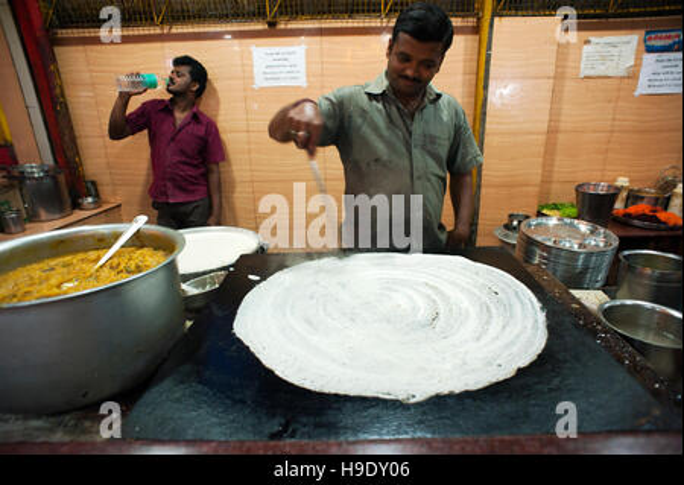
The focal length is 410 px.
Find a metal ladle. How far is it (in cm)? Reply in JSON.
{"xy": [114, 247], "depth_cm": 96.2}
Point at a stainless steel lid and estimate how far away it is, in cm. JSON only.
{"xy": [35, 169], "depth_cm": 221.6}
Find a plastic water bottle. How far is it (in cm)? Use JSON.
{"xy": [139, 82], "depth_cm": 218.2}
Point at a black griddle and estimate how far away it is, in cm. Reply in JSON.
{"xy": [292, 412], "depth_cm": 75.0}
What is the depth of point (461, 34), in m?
2.380
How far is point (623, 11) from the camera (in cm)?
237.0
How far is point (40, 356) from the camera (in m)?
0.741
